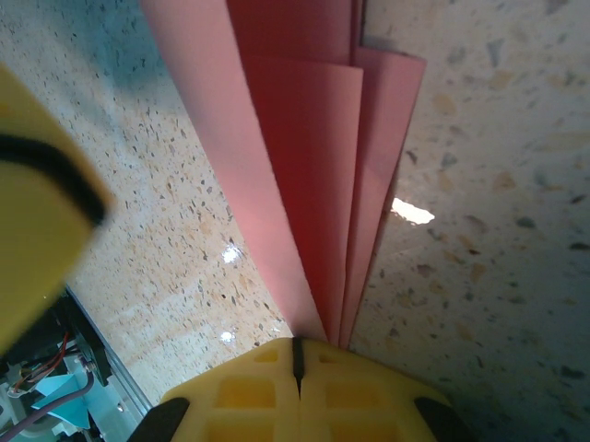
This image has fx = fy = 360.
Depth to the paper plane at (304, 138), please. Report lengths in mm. 62
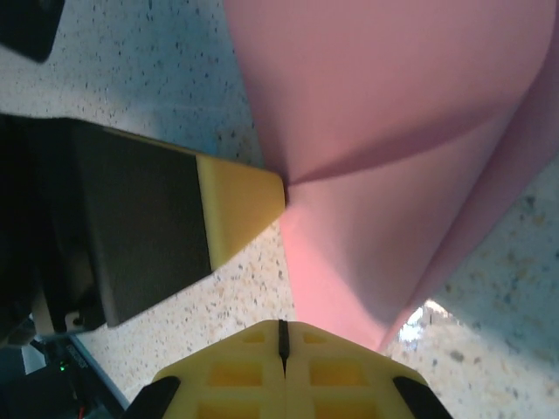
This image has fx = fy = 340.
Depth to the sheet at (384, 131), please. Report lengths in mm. 102
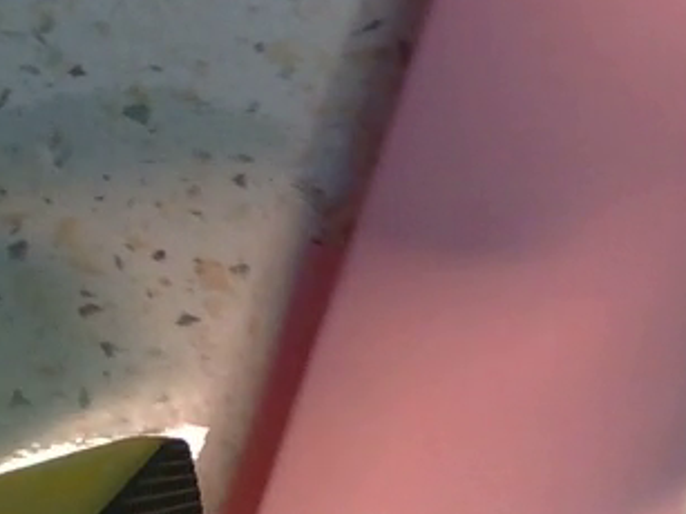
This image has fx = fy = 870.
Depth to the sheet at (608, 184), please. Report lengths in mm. 138
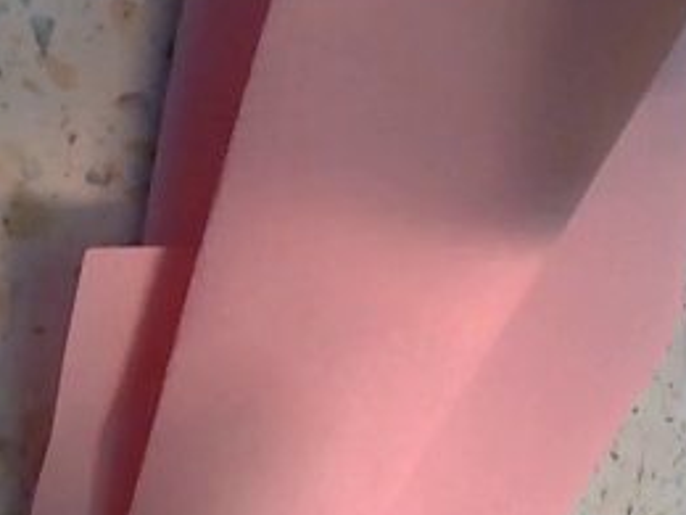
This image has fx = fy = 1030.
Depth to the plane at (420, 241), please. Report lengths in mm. 92
